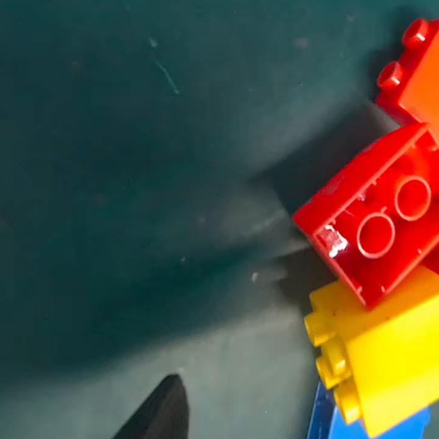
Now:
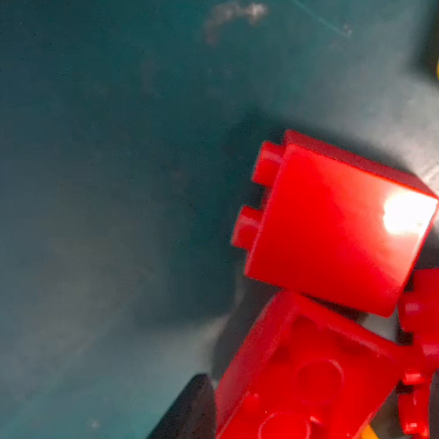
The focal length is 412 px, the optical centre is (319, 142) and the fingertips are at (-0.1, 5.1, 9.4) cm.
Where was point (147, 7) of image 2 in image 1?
out of view
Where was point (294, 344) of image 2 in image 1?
[409, 159]
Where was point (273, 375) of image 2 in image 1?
[385, 180]
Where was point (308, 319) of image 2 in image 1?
[431, 140]
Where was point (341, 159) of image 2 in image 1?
out of view
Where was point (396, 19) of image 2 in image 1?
out of view
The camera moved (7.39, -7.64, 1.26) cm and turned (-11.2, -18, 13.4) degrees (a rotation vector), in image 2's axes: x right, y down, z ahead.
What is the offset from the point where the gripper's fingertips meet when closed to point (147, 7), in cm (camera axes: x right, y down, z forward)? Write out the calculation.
In image 1: out of view, so can't triangulate
Depth by eye ≈ 9.5 cm
Right of the camera ≈ -4.0 cm
Down from the camera ≈ -2.9 cm
Offset = (right, down, depth) - fingertips = (-4.0, -2.9, 9.5) - (-0.1, 5.1, 9.4) = (-3.9, -8.0, 0.1) cm
Between the fingers? no
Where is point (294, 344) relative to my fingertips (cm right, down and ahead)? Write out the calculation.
In image 1: (409, 159)
Lens distortion: small
With the camera's turn undone = (409, 159) rotated by (11.2, 18, -13.4) degrees = (554, 33)
Disparity in y = 33 - 344 = -311 px
Pixels from centre = 33 - 142 = -109 px
Depth = (focal length · move down - pixels from centre · move ahead) / disparity = (412 · (-7.64) - (-109) · 1.26) / (-311) = (-3147.68 - (-137.34)) / (-311) = -3010.34 / (-311) = 9.7 cm
Right of the camera ≈ -0.6 cm
Down from the camera ≈ 4.4 cm
Offset = (right, down, depth) - fingertips = (-0.6, 4.4, 9.7) - (-0.1, 5.1, 9.4) = (-0.5, -0.7, 0.3) cm
Between the fingers? maybe
